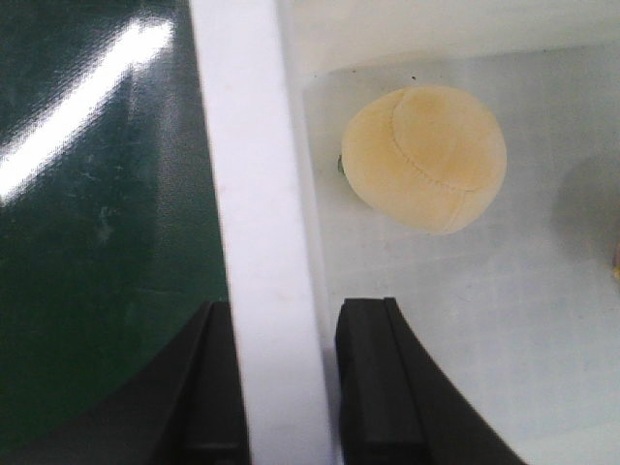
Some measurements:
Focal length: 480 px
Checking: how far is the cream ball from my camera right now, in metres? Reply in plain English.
0.233 meters or so.
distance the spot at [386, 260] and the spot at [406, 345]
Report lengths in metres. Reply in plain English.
approx 0.212 meters
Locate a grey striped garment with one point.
The camera can't see the grey striped garment from here.
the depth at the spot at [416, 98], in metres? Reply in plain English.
Around 0.240 meters.
